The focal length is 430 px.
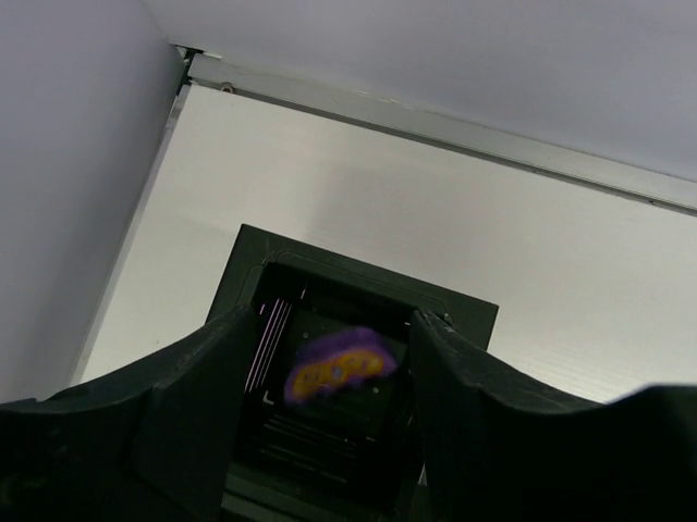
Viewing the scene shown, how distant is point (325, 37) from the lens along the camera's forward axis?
0.940ft

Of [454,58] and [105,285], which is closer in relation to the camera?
[454,58]

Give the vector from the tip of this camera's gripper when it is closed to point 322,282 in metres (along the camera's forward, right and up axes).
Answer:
(0.032, -0.003, 0.011)

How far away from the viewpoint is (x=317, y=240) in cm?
30.1

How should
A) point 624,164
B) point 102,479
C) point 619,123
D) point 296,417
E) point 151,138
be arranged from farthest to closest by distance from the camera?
point 151,138 > point 624,164 > point 619,123 > point 296,417 > point 102,479

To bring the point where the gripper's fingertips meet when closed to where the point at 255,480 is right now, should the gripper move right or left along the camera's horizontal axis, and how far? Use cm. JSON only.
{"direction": "left", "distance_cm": 2.7}

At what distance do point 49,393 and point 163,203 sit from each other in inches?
6.44

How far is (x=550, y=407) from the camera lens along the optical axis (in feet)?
0.212

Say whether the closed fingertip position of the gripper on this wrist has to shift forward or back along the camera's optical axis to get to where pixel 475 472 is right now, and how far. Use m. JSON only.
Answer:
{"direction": "back", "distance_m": 0.075}

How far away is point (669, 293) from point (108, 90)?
1.374ft

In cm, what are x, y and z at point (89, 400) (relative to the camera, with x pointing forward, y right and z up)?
(6.9, -4.1, -2.2)

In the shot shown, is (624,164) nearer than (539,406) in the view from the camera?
No

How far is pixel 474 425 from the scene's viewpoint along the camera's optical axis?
7.5cm

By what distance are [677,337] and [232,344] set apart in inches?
11.81

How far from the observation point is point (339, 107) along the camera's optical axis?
12.81 inches

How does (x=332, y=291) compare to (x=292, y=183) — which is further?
(x=292, y=183)

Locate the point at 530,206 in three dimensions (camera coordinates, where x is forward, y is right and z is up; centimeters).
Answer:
(29.9, 13.2, 4.4)

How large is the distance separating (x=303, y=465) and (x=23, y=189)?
0.783ft

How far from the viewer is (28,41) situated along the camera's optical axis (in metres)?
0.239

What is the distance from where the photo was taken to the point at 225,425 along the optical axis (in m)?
0.120

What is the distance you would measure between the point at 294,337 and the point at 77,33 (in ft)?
0.783

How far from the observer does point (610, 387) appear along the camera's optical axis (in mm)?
277

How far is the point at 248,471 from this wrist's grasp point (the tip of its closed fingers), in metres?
0.066

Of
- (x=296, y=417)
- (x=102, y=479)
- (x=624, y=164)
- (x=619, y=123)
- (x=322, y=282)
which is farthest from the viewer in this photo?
(x=624, y=164)

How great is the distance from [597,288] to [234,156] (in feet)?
0.895

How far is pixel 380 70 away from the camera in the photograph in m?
0.303

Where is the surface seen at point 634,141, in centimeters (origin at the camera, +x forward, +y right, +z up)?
(29.2, 20.2, 8.8)
